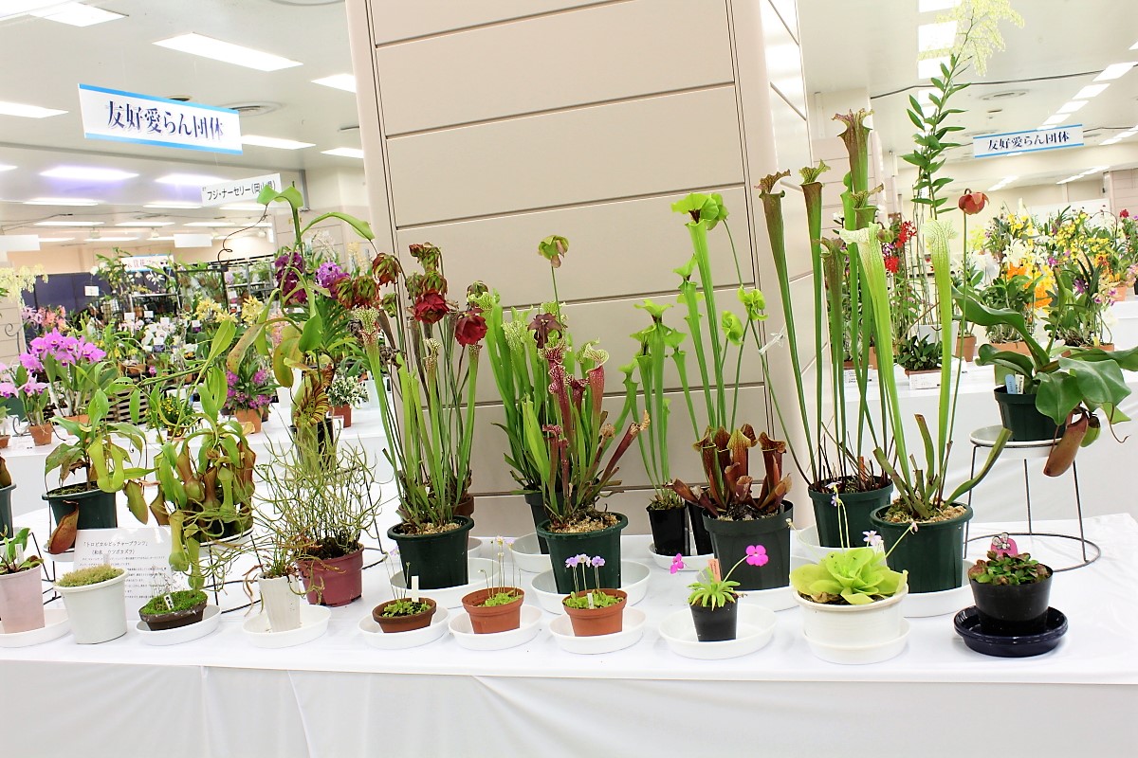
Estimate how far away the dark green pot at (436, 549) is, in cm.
161.5
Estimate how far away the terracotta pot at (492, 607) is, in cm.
137.3
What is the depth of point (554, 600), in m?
1.562
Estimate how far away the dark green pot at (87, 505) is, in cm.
192.8
